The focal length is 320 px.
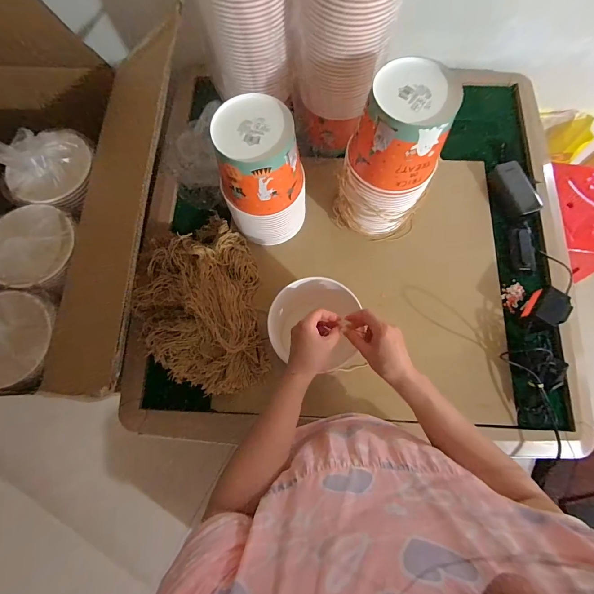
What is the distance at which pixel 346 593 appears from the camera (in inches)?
9.10

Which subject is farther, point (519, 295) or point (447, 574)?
point (519, 295)

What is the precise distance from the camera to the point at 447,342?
2.258 ft

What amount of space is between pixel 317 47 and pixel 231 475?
2.253ft

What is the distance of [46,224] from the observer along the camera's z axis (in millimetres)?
582

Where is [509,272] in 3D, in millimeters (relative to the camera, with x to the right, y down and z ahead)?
(471, -53, 720)

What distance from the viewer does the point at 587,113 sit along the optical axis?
3.461 ft

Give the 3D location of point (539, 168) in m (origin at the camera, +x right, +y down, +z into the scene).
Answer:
(0.583, -0.309, 0.779)

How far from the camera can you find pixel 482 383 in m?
0.656

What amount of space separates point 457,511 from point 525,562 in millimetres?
58

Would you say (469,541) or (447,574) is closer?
(447,574)

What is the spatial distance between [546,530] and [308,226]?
1.984 feet

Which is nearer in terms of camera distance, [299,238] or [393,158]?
[393,158]

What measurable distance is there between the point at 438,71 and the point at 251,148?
30.7 centimetres

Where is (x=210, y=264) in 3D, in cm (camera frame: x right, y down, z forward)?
(-17.3, -6.5, 65.3)

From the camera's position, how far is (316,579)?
0.800 feet

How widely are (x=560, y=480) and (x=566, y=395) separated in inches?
17.92

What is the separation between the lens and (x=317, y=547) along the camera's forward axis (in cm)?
27.0

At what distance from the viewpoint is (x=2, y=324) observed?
0.534 metres

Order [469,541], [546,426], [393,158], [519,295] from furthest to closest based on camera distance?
[519,295] → [546,426] → [393,158] → [469,541]

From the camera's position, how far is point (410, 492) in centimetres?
33.1

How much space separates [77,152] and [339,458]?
2.331 ft

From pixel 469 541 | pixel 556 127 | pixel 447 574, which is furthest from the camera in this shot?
pixel 556 127
